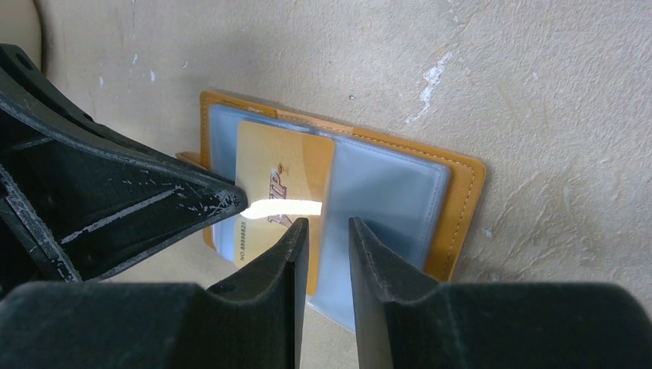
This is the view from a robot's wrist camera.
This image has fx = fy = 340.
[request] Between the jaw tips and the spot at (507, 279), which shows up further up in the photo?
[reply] the jaw tips
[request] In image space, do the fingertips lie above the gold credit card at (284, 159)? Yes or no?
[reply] no
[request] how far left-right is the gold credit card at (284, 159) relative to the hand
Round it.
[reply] left: 2 cm
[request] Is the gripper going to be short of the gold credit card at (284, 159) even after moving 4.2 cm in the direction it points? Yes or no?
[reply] no
